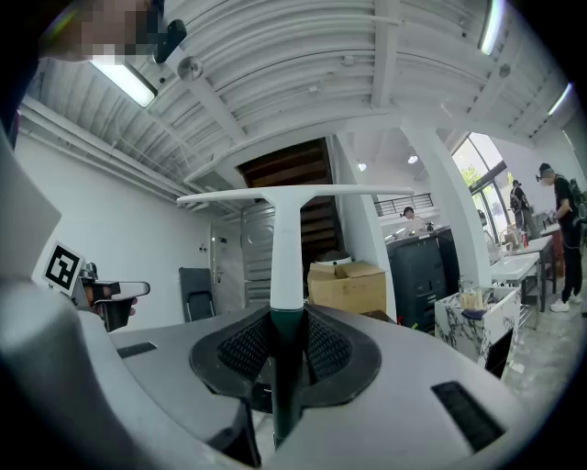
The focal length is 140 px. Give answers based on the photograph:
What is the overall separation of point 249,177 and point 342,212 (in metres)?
1.652

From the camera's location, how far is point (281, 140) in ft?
4.732

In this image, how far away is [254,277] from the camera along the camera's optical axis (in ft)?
4.376

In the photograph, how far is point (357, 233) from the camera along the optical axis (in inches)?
64.09

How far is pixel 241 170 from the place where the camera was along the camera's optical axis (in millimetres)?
1851

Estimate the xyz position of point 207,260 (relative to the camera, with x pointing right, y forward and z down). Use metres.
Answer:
(-1.681, 2.445, 0.505)

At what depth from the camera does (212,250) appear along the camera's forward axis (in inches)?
102.03

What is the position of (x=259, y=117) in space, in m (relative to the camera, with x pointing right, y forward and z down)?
(-0.400, 1.309, -1.356)

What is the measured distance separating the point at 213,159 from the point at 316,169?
57.22 inches

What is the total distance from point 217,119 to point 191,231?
1954 millimetres

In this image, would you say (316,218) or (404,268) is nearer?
(404,268)

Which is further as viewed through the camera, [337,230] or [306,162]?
[337,230]

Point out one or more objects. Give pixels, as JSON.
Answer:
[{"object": "squeegee", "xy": [286, 249]}]

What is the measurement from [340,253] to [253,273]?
1.175 metres

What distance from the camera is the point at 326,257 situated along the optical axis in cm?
183.7

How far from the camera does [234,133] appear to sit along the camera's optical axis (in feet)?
4.220

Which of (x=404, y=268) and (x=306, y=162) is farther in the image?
(x=306, y=162)

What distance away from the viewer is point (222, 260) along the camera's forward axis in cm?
279.1
